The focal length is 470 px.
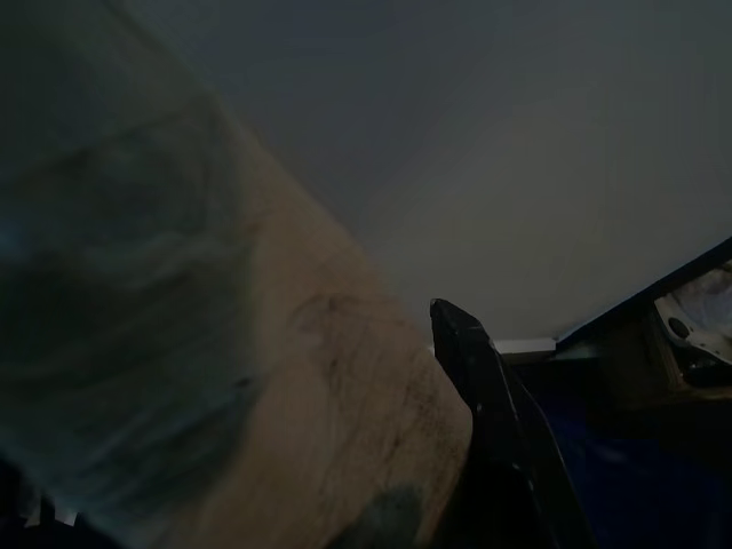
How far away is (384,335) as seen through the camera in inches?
2.69

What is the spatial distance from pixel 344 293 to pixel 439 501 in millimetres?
31

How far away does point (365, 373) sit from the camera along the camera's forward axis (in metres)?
0.065

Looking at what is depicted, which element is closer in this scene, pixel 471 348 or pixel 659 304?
pixel 471 348

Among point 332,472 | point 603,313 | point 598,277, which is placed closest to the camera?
point 332,472

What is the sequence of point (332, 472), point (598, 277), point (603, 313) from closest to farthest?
1. point (332, 472)
2. point (598, 277)
3. point (603, 313)

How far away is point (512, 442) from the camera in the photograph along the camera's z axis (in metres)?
0.063

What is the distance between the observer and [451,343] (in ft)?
0.273

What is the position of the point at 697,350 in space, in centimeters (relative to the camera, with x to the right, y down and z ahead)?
(44.4, 10.4, 63.1)

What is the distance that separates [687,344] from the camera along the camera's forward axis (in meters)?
0.621

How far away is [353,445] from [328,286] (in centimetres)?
2.3

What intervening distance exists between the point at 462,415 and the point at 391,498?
0.015 metres

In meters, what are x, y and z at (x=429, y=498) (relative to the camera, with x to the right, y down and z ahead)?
(0.008, 0.030, 0.062)

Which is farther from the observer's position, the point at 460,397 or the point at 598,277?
the point at 598,277

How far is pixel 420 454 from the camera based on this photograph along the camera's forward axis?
6.3 centimetres

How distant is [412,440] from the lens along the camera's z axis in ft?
0.207

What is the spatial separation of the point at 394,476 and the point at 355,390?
1.2 centimetres

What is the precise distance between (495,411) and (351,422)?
0.069 ft

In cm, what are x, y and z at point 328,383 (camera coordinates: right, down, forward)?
(-0.5, 1.5, 6.4)

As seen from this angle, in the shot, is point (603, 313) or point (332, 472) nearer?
point (332, 472)

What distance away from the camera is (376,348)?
0.067 metres

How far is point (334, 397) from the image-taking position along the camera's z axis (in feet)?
0.207
